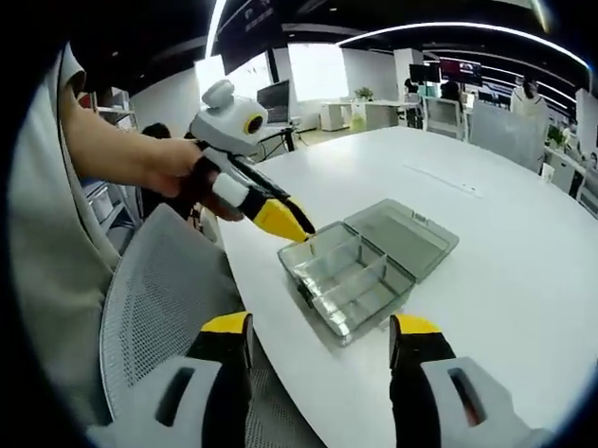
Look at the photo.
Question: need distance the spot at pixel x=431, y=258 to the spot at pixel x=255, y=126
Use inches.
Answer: Close to 11.7 inches.

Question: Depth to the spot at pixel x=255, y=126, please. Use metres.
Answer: The depth is 0.200 metres.

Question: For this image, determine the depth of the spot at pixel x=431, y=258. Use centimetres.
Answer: The spot at pixel x=431, y=258 sits about 24.8 centimetres away.

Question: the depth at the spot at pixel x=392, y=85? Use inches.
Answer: 170.8 inches, roughly.

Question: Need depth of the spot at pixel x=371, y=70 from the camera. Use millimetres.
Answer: About 4054 millimetres from the camera.

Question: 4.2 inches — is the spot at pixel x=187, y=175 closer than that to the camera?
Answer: No

